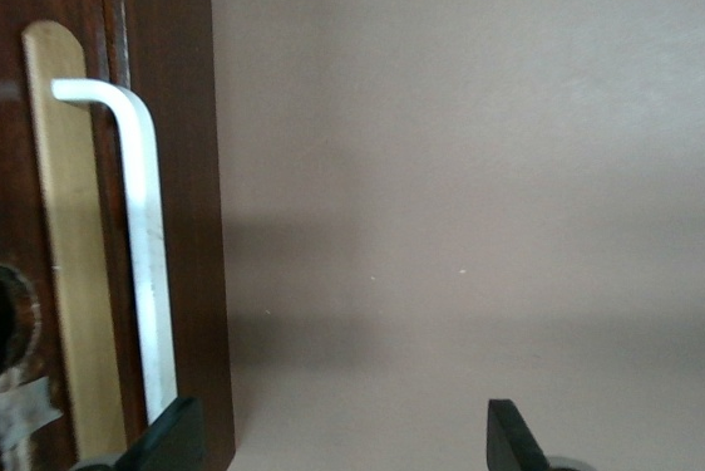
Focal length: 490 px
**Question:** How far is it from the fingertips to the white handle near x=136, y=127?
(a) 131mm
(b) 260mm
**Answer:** a

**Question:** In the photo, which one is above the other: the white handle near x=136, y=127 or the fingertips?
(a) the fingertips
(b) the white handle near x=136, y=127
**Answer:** b

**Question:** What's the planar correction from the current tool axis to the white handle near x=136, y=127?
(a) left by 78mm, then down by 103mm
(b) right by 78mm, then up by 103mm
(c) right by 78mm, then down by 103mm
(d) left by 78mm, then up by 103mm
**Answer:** d

